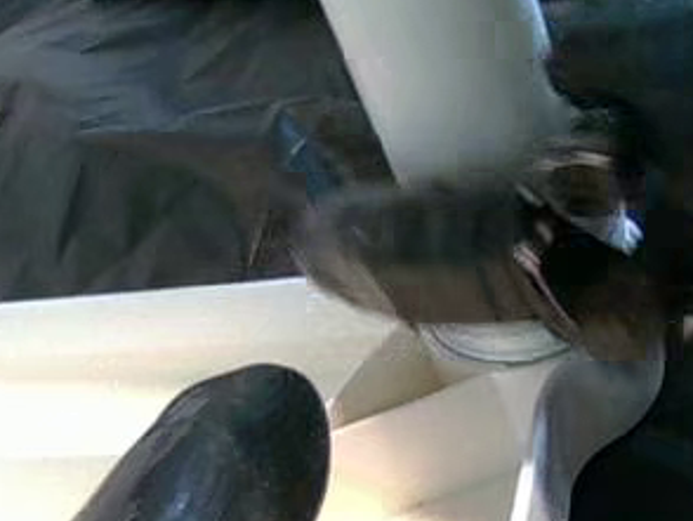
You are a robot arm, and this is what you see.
Any idea how far point (510, 347) is from point (90, 409)? In millimeters, please. Digits only.
Answer:
107
Any idea how far point (114, 519) is from point (229, 182)? In millimeters, please. Digits only.
Answer:
229
Any idea how far point (609, 352) is from point (590, 397)? In millimeters, please. Digits only.
Answer:
27
Ranking point (510, 347) and point (114, 519) by distance from the camera, which comes out farther?
Answer:
point (510, 347)
Is point (90, 409) nearer the camera than point (368, 55), or is it the reverse?
Answer:
point (368, 55)
hey which is further back, point (590, 397) or point (229, 182)
Answer:
point (229, 182)
Give the depth of point (609, 352) relative to the camera. In millimeters, please. Digits only.
Answer:
153
